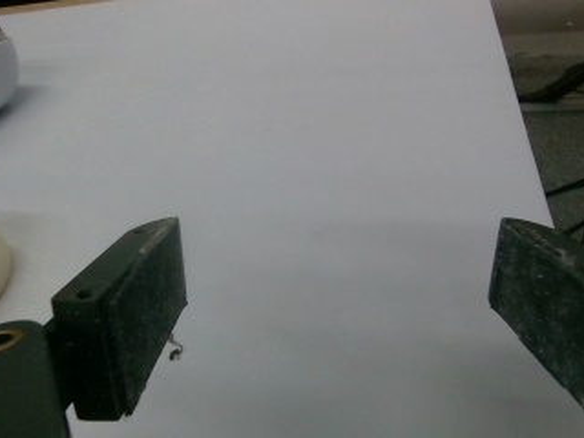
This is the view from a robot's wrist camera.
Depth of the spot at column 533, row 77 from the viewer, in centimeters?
130.0 cm.
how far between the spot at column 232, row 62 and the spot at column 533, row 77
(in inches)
54.8 in.
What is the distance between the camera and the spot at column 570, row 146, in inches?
43.8 in.
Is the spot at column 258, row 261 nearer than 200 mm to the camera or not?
Yes.
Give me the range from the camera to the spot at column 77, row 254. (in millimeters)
173 mm.
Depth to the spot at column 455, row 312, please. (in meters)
0.122 m.
